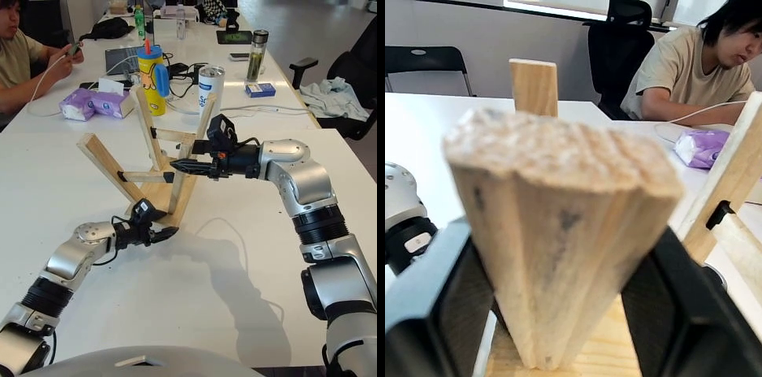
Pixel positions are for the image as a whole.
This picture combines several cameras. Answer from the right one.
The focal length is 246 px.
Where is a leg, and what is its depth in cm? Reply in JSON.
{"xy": [554, 244], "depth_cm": 6.2}
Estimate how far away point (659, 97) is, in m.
0.872
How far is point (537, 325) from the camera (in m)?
0.090
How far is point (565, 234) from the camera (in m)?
0.060
